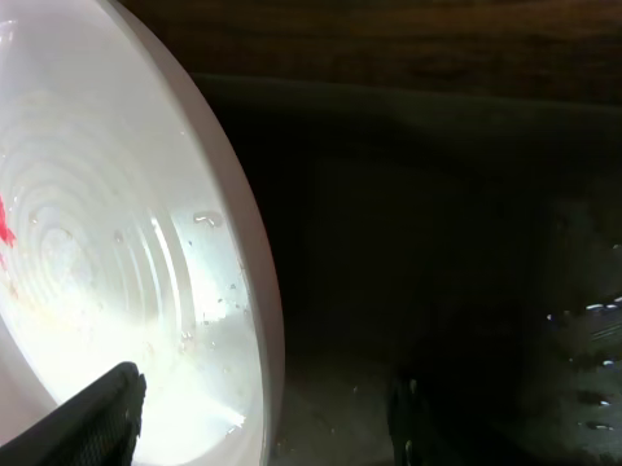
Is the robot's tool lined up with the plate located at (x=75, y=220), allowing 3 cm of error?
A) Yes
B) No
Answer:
B
